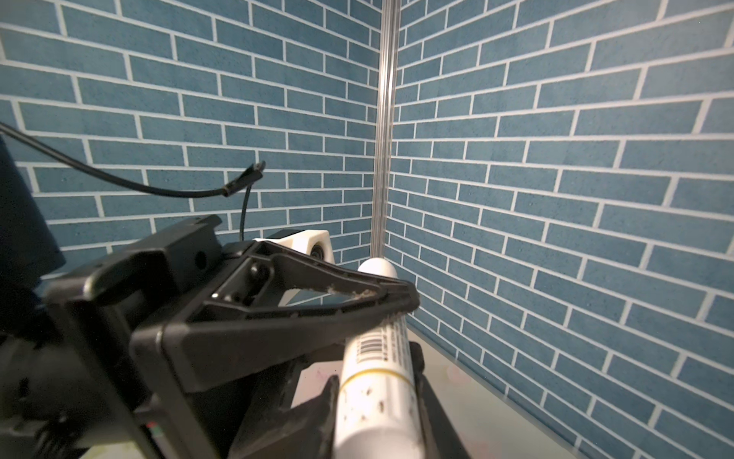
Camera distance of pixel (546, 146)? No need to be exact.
432 millimeters
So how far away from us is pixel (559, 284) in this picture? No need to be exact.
442 millimeters
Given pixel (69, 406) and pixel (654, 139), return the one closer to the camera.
pixel (69, 406)
